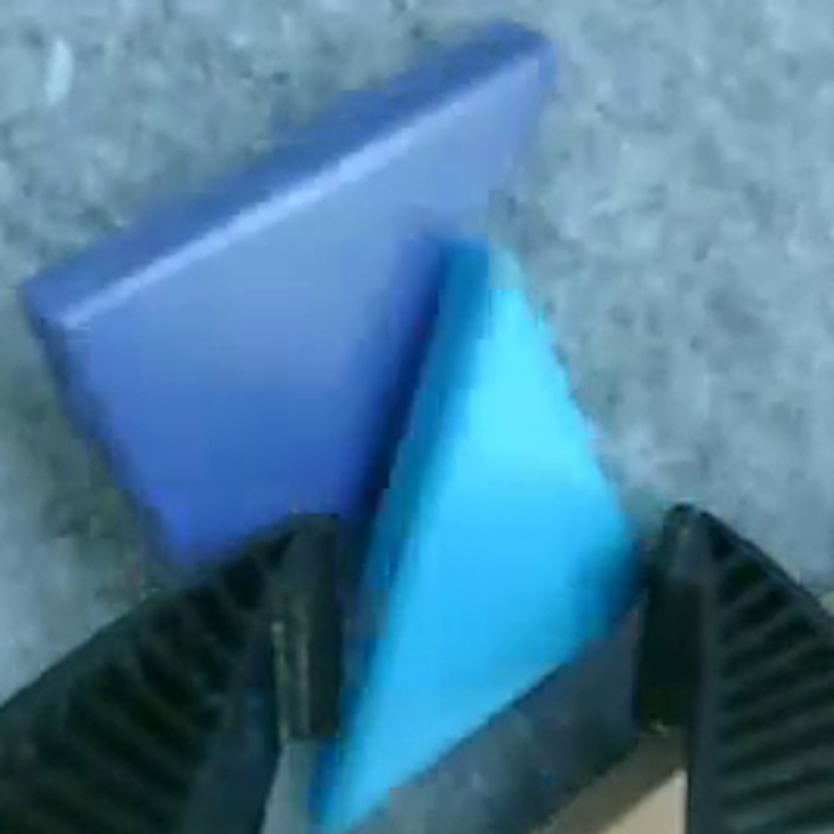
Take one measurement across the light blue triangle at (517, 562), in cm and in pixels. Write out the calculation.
True size ≈ 2.4 cm
Opposite edges: (370, 526), (630, 590)
Apparent size = √((630 − 370)² + (590 − 526)²) = 268 px
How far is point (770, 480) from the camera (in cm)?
12.4
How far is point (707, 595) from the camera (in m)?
0.107
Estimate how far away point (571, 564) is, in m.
0.116
